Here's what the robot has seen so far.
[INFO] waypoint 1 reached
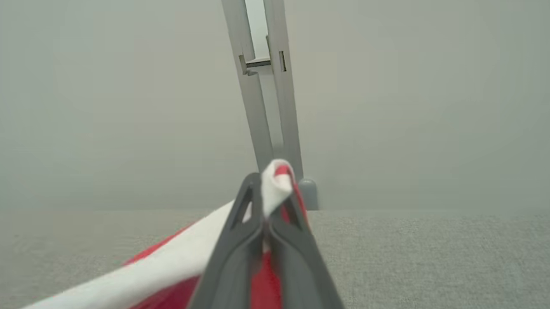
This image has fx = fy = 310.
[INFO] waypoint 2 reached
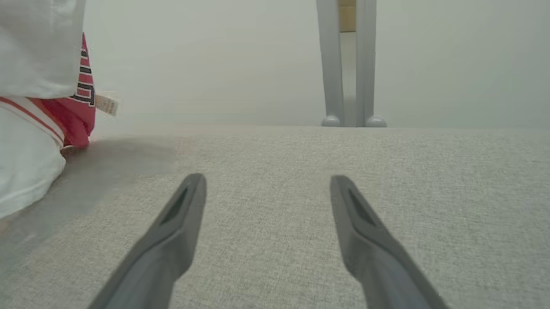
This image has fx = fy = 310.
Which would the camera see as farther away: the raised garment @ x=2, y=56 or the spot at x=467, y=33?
The spot at x=467, y=33.
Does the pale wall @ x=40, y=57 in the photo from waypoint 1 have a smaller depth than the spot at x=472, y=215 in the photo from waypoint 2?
No.
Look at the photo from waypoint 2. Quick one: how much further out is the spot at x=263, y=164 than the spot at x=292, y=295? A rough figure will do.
12 cm.
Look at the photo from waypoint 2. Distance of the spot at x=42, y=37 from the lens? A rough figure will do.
25 cm.
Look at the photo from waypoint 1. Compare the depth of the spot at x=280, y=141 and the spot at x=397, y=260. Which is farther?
The spot at x=280, y=141.
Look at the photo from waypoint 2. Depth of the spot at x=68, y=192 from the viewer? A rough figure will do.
31 cm.
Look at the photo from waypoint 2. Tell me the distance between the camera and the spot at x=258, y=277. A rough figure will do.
19 cm.
